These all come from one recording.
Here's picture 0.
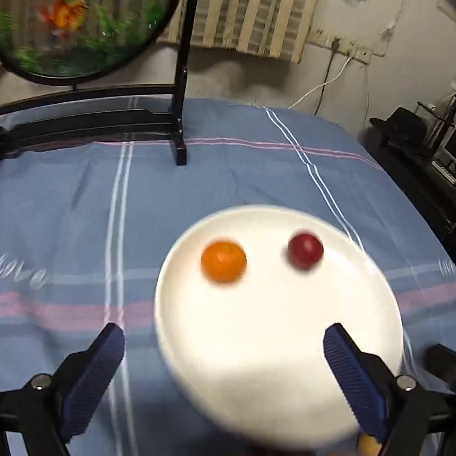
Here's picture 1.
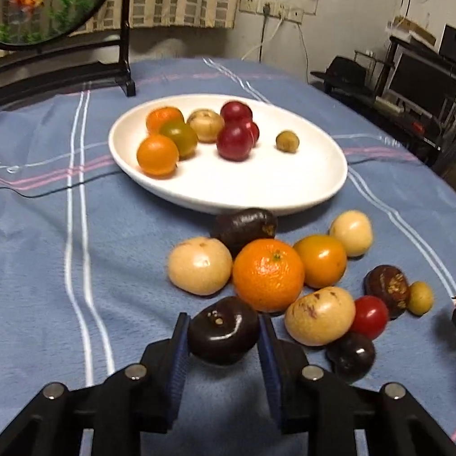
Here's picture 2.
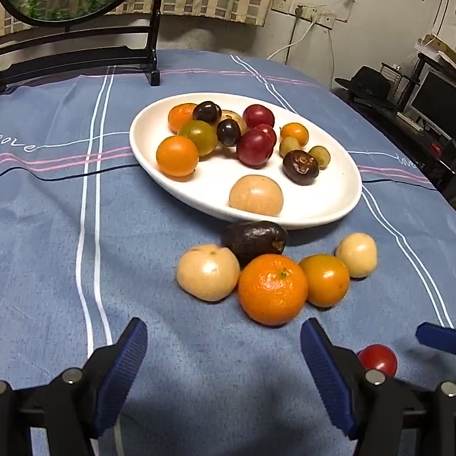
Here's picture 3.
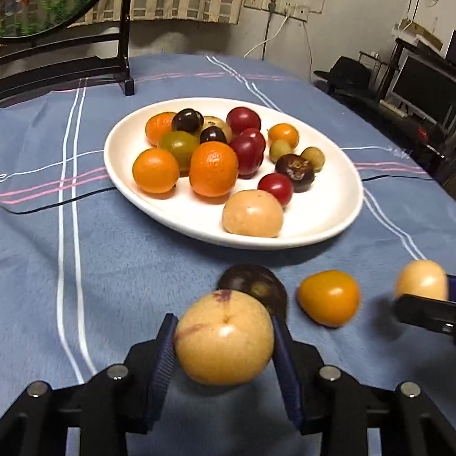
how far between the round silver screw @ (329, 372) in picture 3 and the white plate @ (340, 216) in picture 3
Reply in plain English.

I'd say 0.176 m.

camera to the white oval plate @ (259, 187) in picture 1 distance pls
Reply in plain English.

0.261 m, roughly.

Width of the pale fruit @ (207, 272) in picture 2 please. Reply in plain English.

Approximately 0.040 m.

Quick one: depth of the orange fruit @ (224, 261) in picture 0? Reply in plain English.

About 0.258 m from the camera.

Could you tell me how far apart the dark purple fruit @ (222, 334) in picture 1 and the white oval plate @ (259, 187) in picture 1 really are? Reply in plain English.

Around 0.186 m, point to point.

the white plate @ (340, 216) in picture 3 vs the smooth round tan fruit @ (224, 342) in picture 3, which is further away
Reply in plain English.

The white plate sits farther back.

